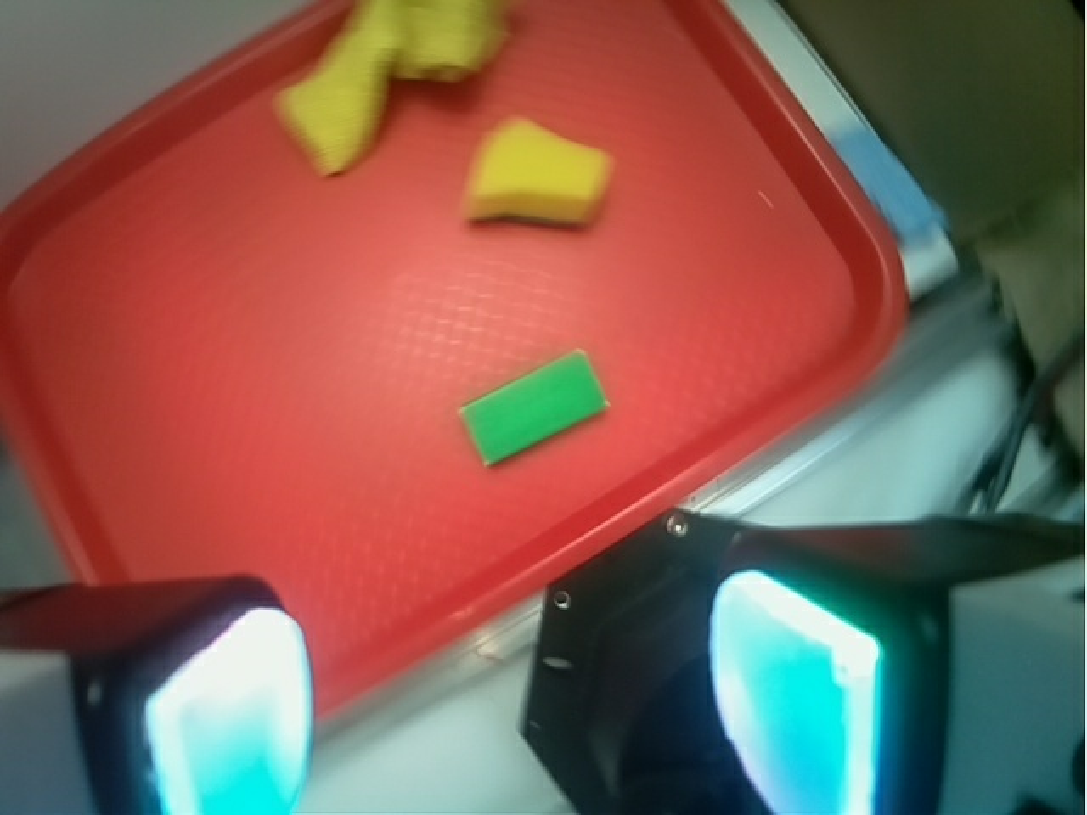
The estimated depth of the green block at pixel (561,394) from the camera is 25.2 centimeters.
Along its longest axis, the green block at pixel (561,394) measures 6.2 centimeters.
A grasp on the green block at pixel (561,394) requires a jaw opening of about 2.9 centimeters.
From the lens, the tray at pixel (247,340) is about 27.0 centimeters away.
The direct distance between the tray at pixel (247,340) and the green block at pixel (561,394) works out to 15.5 centimeters.
